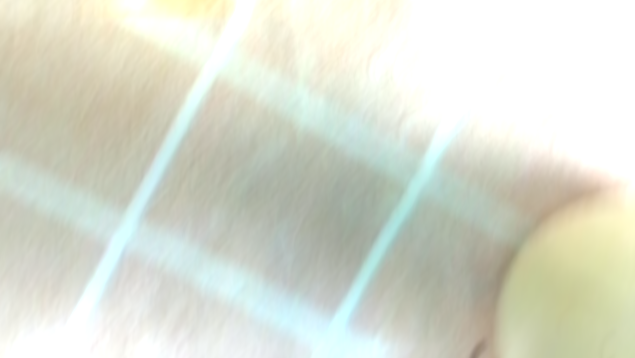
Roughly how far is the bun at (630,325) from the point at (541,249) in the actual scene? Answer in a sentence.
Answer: The segment joining the bun at (630,325) and the point at (541,249) has a length of 2.4 cm.
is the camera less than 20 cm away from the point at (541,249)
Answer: Yes.
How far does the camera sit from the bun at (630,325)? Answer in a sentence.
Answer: The range from the camera to the bun at (630,325) is 13.4 cm.
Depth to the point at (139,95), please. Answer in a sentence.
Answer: Looking through the camera, the point at (139,95) is about 16.3 cm away.
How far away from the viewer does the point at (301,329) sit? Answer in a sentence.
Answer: The camera is separated from the point at (301,329) by 16.6 cm.
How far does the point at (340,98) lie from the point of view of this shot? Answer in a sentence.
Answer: The z-distance from the camera to the point at (340,98) is 16.3 cm.
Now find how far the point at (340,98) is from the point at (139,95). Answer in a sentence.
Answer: The direct distance between the point at (139,95) and the point at (340,98) works out to 4.1 cm.
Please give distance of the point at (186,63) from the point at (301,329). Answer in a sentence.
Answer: Going straight from the point at (186,63) to the point at (301,329) covers 6.1 cm.
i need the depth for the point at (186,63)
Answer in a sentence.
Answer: The camera sees the point at (186,63) at a depth of 16.2 cm.
